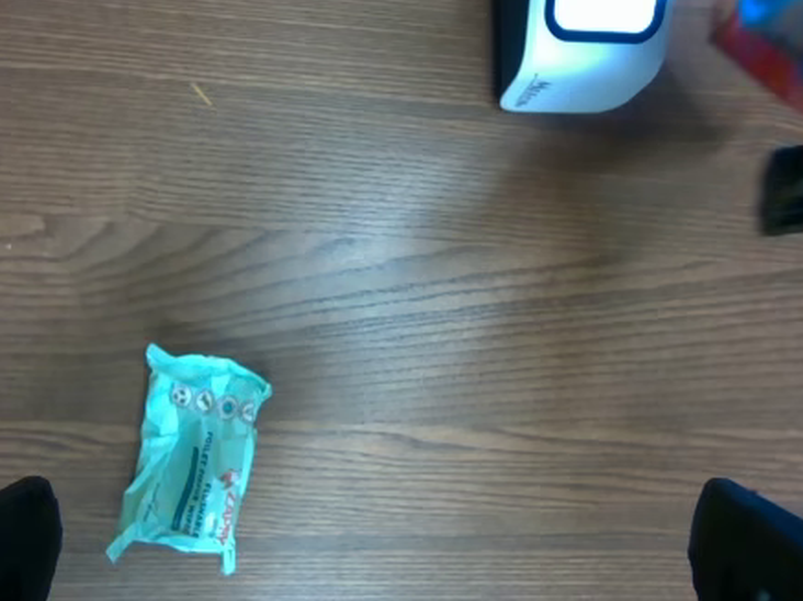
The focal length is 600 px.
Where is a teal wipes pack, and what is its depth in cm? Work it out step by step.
Position in the image: (206, 392)
Endpoints: (174, 547), (212, 356)
Size in pixels = sqrt((212 - 174)^2 + (547 - 356)^2) = 195 px
Actual size ≈ 11.1 cm
Depth = focal length * actual size / size in pixels = 600 * 11.1 / 195 = 34.2 cm
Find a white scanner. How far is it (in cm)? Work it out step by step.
Position in the image: (581, 17)
Endpoints: (495, 40), (666, 40)
Size in pixels = 666 - 495 = 171 px
Actual size ≈ 10.0 cm
Depth = focal length * actual size / size in pixels = 600 * 10.0 / 171 = 35.1 cm
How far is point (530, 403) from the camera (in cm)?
40.4
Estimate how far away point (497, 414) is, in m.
0.40
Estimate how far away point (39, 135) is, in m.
0.36
